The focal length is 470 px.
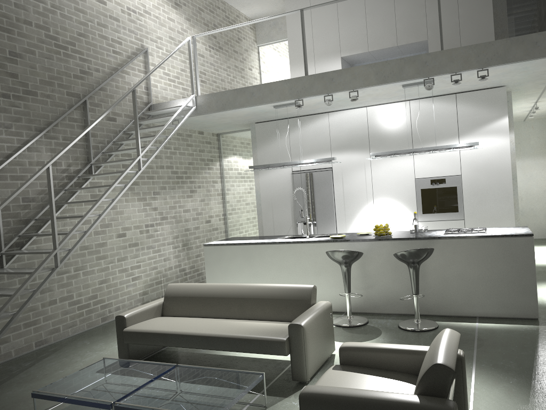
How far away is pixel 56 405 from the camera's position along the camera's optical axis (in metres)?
4.03

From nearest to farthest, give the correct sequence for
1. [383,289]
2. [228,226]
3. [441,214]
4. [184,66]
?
[383,289], [441,214], [184,66], [228,226]

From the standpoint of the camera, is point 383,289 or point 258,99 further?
point 258,99

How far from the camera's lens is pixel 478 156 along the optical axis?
7258 mm

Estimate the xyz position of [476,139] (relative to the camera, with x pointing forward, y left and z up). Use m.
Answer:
(7.25, -3.13, 1.00)

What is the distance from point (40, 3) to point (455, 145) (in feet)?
18.6

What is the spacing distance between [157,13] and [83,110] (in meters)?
2.69

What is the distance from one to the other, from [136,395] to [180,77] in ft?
21.5

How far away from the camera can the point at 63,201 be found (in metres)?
6.20

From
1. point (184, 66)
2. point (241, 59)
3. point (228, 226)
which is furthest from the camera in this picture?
point (241, 59)

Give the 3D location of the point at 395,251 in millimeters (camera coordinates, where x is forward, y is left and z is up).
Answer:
(5969, -1551, -589)

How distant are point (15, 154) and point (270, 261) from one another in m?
3.49

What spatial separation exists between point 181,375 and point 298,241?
10.0 feet

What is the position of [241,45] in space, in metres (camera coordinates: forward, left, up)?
(11.14, 0.73, 3.75)

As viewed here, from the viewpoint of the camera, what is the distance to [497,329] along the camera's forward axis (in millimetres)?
5131

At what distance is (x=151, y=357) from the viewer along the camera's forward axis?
510 centimetres

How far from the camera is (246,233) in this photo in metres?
9.73

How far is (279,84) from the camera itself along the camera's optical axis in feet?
22.7

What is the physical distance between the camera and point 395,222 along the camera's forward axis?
7821 mm

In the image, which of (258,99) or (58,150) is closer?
(58,150)

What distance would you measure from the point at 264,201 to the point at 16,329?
4603mm

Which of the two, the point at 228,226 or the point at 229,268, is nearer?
the point at 229,268

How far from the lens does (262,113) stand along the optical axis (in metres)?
7.87
